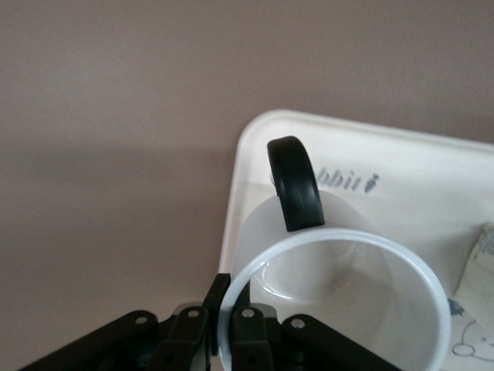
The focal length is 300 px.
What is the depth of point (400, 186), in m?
0.245
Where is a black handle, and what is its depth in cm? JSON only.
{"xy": [293, 182], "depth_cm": 11.7}
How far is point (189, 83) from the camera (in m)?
0.243
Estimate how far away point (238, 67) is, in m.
0.239
